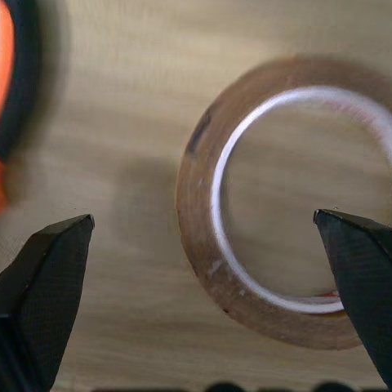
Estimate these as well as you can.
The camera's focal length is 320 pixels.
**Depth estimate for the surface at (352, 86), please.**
Roughly 5.4 inches.

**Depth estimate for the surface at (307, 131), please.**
Roughly 5.3 inches.

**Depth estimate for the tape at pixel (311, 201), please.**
Roughly 5.3 inches.

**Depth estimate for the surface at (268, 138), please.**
Roughly 5.2 inches.

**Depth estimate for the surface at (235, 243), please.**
Roughly 5.0 inches.

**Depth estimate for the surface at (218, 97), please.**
Roughly 5.0 inches.

